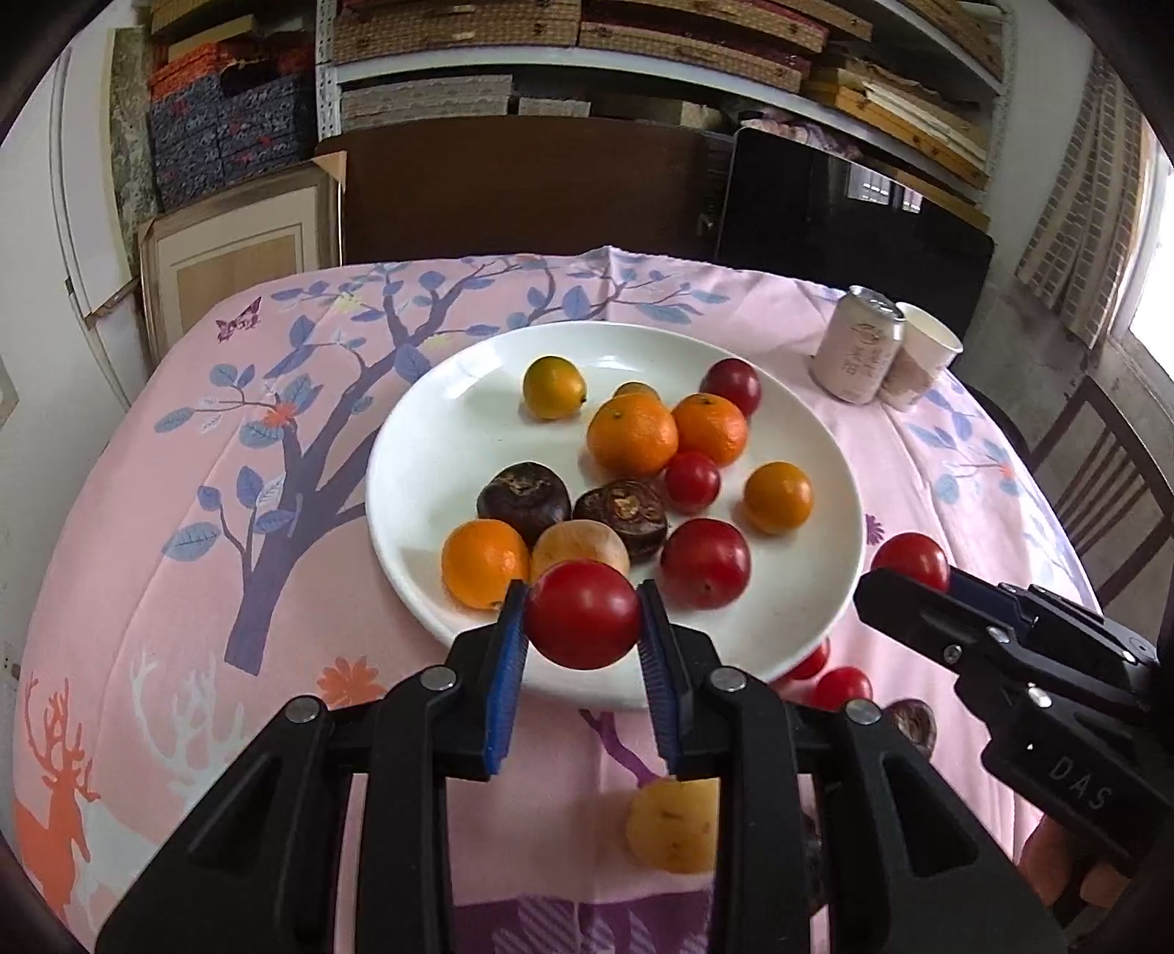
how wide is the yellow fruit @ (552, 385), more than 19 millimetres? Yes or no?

Yes

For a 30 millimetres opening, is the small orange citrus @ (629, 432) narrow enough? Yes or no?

No

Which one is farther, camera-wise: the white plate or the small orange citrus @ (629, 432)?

Probably the white plate.

